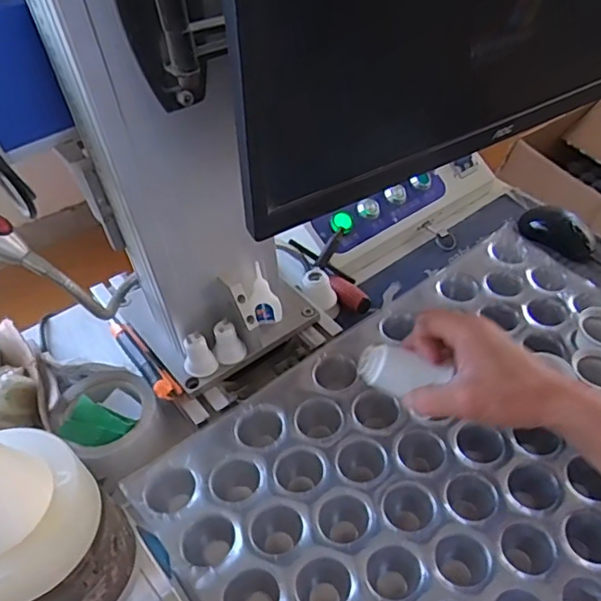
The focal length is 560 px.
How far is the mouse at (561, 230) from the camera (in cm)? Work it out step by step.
Opposite edges: (521, 214), (594, 251)
Physical size: about 11.3 cm
Size in pixels = sqrt((594 - 521)^2 + (251 - 214)^2) = 82 px
Distance from the camera = focal length * physical size / size in pixels = 560 * 11.3 / 82 = 77.2 cm
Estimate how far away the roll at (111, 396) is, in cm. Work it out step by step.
Opposite edges: (78, 380), (145, 465)
Physical size: about 10.5 cm
Size in pixels = sqrt((145 - 78)^2 + (465 - 380)^2) = 108 px
Distance from the camera = focal length * physical size / size in pixels = 560 * 10.5 / 108 = 54.4 cm
